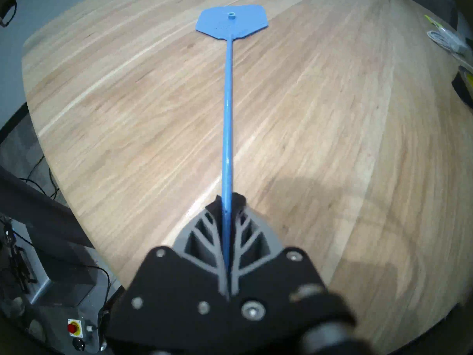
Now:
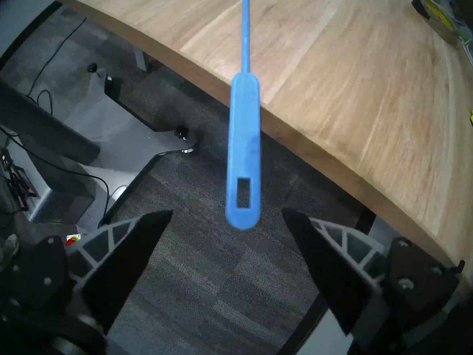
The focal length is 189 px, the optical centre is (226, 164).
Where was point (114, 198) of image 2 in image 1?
[115, 287]
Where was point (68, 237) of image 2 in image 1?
[69, 321]
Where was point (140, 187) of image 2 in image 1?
hidden
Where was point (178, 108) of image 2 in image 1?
hidden
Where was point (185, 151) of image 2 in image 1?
hidden
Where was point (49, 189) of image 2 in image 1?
[49, 280]
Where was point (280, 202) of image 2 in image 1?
hidden
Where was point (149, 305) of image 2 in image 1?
out of view
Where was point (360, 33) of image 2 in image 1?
[412, 207]
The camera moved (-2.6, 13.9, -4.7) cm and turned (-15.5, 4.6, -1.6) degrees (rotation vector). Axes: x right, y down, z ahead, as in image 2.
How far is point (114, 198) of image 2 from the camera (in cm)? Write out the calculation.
In image 1: (115, 287)
Lens distortion: too large to triangulate
Estimated depth: about 78.0 cm
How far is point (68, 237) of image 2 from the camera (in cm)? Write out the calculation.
In image 1: (69, 321)
Lens distortion: too large to triangulate
Estimated depth: about 66.4 cm
